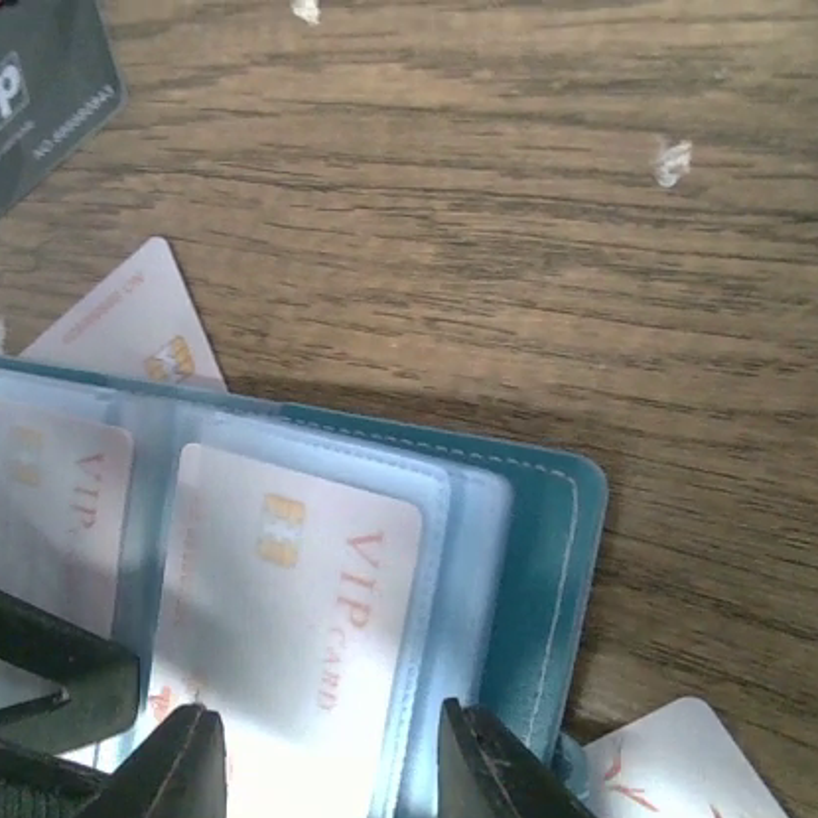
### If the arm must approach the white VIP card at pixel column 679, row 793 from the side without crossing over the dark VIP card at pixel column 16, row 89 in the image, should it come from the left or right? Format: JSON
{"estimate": "right"}

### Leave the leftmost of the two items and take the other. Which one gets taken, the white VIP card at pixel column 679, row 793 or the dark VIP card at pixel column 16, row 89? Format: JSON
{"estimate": "the white VIP card"}

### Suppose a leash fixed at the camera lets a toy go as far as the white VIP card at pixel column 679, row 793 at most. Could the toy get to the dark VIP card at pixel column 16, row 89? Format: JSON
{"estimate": "no"}

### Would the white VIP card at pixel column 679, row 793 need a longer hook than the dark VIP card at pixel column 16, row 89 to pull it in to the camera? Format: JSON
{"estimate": "no"}

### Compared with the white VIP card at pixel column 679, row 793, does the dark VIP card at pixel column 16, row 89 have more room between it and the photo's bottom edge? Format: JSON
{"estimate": "yes"}

